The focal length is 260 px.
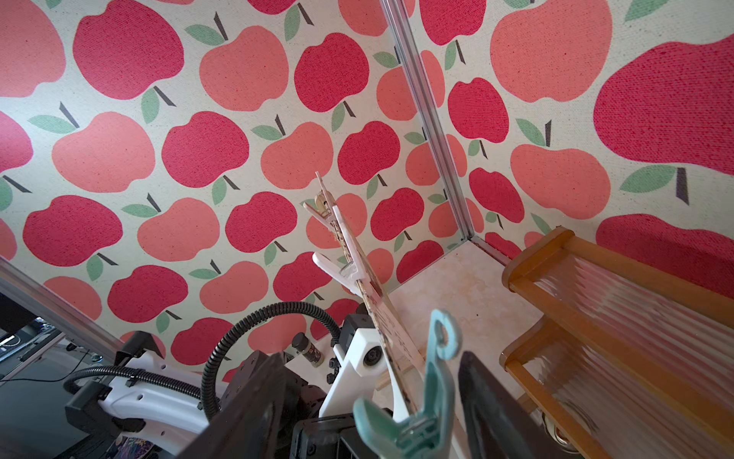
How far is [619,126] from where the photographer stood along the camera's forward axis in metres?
0.335

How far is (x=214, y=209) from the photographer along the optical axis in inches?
25.62

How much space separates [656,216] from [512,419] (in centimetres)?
45.8

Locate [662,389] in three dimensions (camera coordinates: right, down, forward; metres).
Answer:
(0.224, 0.120, 0.196)

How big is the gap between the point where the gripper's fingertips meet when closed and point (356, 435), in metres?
0.156

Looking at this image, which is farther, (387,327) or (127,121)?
(127,121)

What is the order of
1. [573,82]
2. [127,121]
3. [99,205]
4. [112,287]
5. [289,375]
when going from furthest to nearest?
[112,287]
[99,205]
[127,121]
[573,82]
[289,375]

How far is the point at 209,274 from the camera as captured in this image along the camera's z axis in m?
0.707

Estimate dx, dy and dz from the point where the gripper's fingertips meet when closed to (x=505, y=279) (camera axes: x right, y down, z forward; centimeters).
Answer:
(17.2, 1.8, 22.8)

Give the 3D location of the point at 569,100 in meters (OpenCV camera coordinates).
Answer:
(0.293, -0.165, 0.376)

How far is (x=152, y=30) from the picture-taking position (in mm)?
502

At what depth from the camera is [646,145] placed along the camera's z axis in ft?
1.047

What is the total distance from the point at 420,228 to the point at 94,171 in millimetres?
833

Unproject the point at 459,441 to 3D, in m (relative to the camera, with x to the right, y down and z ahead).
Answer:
(0.069, 0.156, 0.194)

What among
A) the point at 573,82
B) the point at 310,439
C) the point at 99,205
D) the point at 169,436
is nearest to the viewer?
the point at 310,439

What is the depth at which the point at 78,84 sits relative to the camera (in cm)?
50.3

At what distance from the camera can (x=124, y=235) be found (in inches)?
24.40

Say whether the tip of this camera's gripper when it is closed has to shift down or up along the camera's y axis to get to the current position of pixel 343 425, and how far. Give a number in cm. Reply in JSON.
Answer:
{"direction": "down", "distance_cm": 11.0}

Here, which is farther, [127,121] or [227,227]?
[227,227]

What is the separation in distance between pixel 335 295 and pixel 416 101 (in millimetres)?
598

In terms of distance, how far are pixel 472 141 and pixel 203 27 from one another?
0.627 meters

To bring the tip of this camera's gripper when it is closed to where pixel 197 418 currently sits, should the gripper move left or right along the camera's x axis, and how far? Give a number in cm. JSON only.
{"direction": "left", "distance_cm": 20.5}

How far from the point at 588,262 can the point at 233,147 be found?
0.691m

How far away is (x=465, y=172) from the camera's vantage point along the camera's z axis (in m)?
0.727

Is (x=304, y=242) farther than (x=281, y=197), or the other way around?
(x=304, y=242)

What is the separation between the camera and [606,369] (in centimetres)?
32.8

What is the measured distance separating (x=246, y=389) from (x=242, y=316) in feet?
2.671
